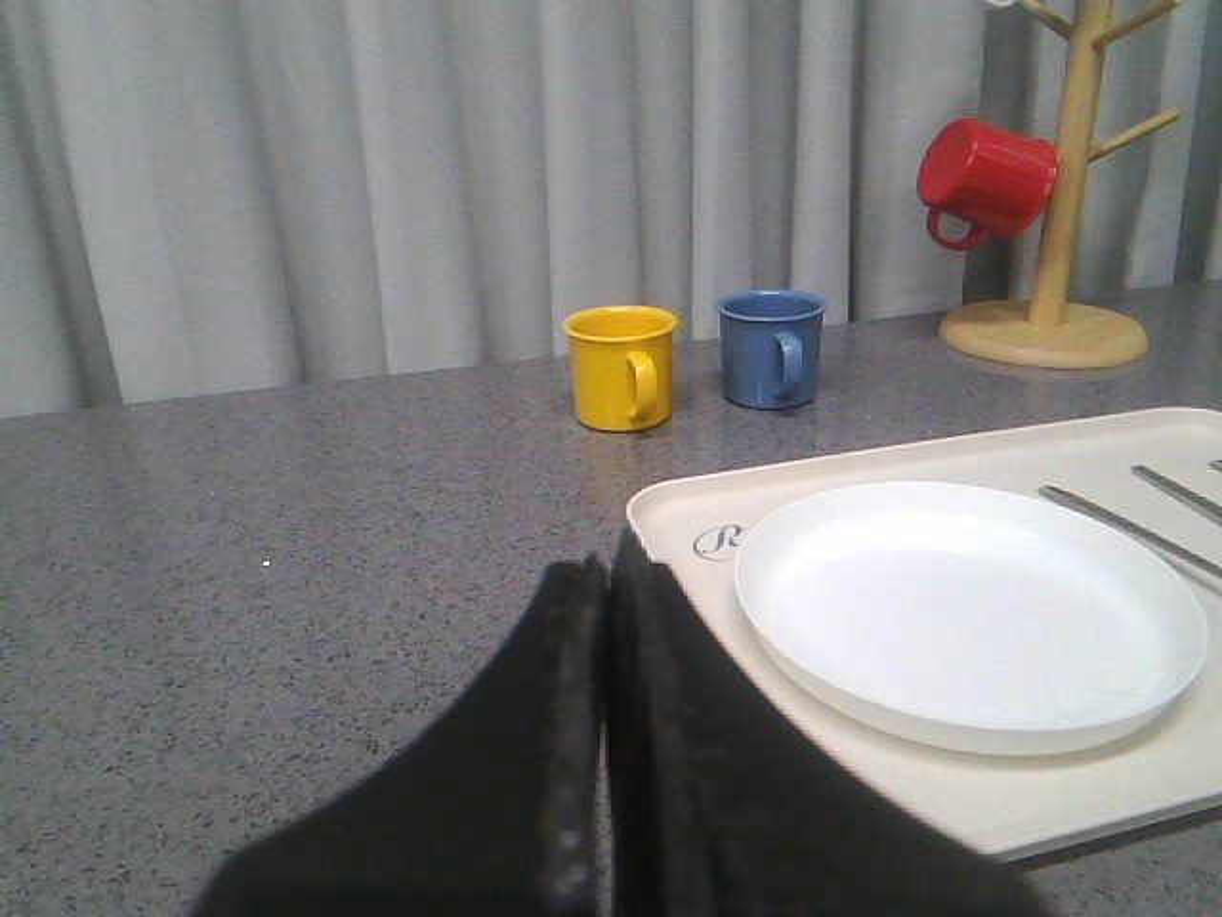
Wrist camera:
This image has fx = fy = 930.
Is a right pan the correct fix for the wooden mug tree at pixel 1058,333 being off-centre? yes
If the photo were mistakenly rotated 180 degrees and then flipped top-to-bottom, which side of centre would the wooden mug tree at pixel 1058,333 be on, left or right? left
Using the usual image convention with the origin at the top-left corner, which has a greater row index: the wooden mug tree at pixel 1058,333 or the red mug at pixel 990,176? the wooden mug tree
